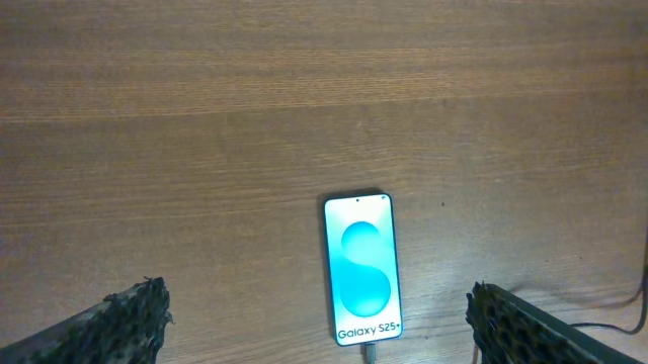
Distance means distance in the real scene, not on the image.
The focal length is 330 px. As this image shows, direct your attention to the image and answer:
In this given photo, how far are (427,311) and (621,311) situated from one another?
266mm

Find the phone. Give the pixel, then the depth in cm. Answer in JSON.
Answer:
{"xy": [365, 268], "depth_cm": 35.2}

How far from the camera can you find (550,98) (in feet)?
1.34

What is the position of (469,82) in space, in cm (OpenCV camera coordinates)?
(17.2, -12.0, 38.9)

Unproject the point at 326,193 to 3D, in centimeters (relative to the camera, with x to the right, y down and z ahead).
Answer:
(0.2, 1.2, 35.7)

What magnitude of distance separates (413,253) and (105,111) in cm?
35.4

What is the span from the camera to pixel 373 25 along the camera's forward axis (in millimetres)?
371

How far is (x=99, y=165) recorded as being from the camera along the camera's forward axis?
1.051 ft

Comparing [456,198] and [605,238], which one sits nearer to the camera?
[456,198]

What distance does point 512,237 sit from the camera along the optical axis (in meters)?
0.39

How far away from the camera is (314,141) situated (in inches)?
14.04

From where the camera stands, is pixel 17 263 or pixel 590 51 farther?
pixel 590 51

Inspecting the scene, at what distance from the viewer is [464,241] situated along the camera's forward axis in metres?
0.38

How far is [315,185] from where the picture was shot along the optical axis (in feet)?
1.17

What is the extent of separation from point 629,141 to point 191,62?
1.798 ft

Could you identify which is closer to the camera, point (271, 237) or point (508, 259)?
point (271, 237)

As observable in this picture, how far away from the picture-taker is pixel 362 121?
1.202 feet

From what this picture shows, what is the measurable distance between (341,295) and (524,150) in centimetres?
28.3
